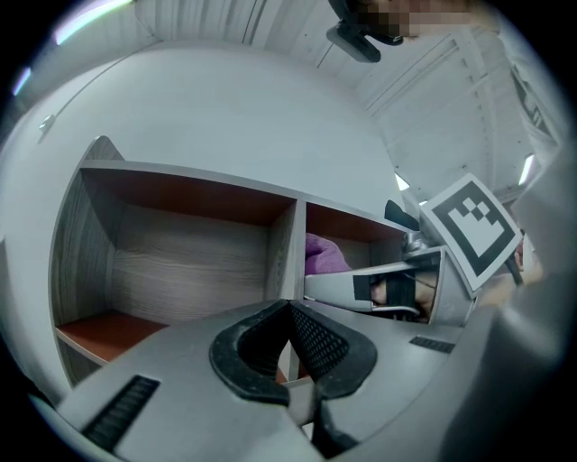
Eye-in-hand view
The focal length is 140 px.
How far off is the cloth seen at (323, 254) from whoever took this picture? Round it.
Estimated at 0.14 meters.

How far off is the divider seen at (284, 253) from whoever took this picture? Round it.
Estimated at 0.17 meters.

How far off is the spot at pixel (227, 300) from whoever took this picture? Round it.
Estimated at 0.21 meters.

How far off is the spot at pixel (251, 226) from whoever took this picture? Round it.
Estimated at 0.26 meters.

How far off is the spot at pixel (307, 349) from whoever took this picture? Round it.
Estimated at 0.07 meters.

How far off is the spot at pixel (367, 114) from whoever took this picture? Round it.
Estimated at 0.77 meters.

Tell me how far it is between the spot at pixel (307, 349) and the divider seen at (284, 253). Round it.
Somewhere around 0.11 meters.

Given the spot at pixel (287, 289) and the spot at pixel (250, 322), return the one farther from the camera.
Looks like the spot at pixel (287, 289).

